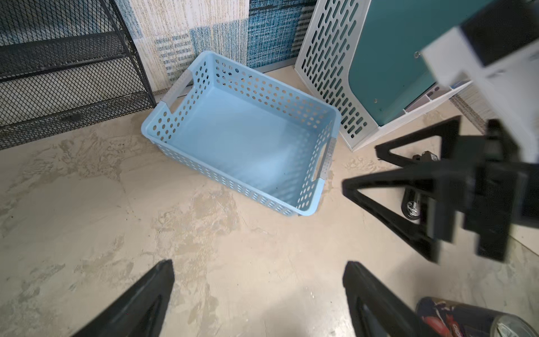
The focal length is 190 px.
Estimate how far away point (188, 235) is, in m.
0.320
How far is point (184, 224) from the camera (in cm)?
32.5
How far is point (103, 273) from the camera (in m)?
0.285
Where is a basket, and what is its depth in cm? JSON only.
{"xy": [248, 130], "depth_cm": 41.0}
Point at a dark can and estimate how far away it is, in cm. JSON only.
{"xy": [455, 320], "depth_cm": 28.1}
